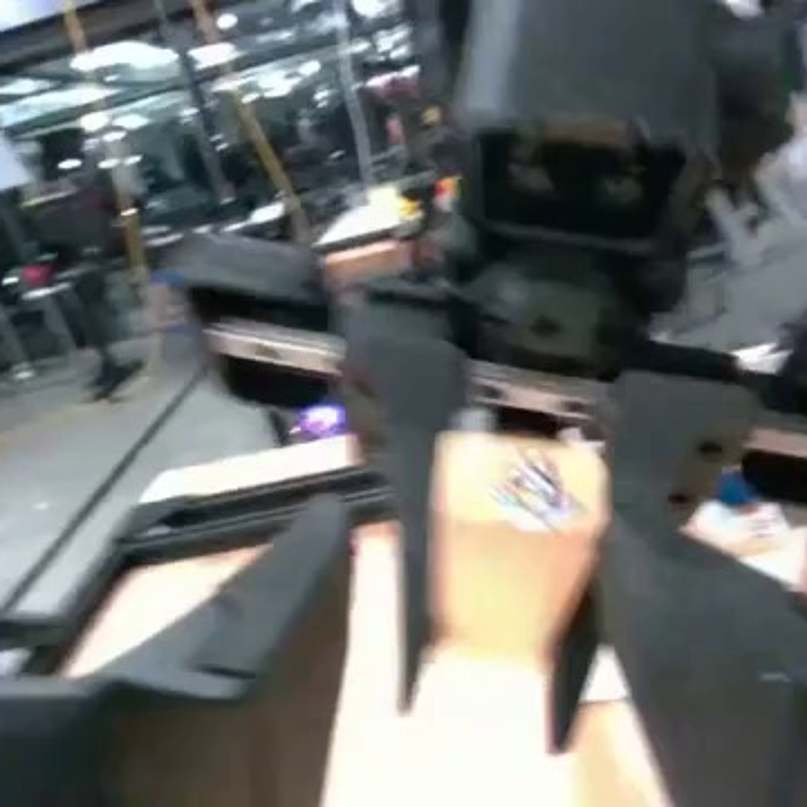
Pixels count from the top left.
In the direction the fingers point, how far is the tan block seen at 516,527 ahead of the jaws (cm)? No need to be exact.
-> 1cm
